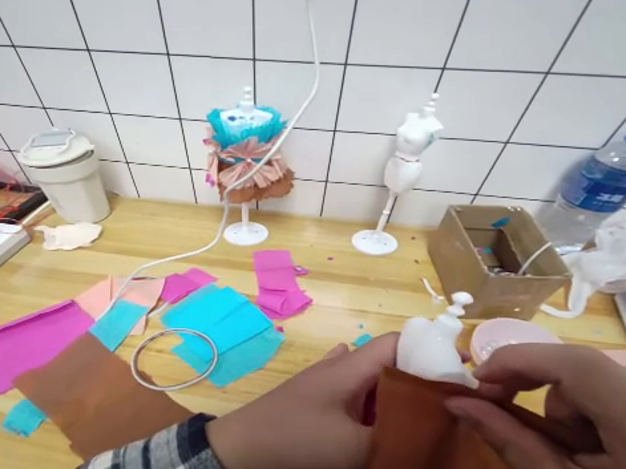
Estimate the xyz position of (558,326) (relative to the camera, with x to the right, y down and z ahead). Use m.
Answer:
(0.276, 0.139, 0.506)

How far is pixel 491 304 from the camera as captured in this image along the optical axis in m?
0.457

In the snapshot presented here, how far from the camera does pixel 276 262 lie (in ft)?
1.804

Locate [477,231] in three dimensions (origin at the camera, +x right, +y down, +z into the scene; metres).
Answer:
(0.218, -0.005, 0.587)

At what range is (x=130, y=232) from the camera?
0.572 meters

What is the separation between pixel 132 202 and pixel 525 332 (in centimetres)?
56.7

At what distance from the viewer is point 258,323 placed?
1.502ft

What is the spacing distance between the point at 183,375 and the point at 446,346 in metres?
0.293

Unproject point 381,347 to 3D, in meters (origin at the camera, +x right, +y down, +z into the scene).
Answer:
(0.037, 0.083, 0.236)

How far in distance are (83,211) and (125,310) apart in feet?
0.723

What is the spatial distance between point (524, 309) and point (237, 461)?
0.384 meters

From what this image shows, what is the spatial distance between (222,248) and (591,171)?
1.470 feet

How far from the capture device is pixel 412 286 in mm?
537

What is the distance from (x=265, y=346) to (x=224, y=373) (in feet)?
0.181

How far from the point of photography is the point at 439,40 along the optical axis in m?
0.424

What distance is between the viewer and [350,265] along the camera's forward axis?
556 millimetres

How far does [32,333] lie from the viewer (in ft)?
1.348

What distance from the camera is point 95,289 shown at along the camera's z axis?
46.6cm
